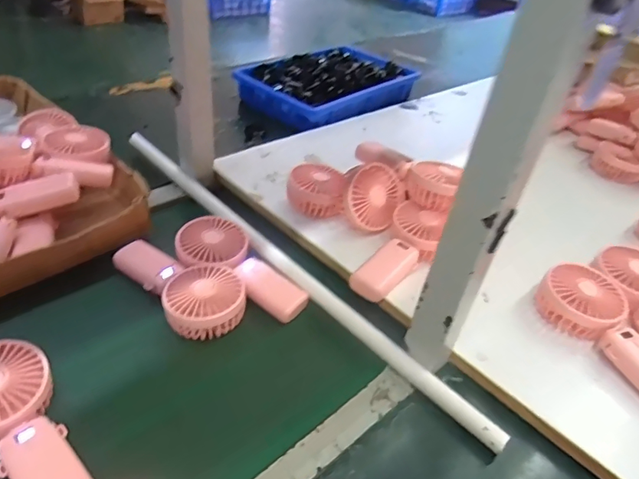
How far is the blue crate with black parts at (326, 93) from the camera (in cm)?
103.4
